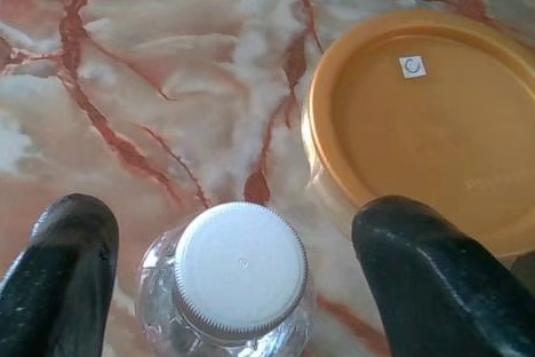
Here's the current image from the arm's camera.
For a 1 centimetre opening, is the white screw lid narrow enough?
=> No.
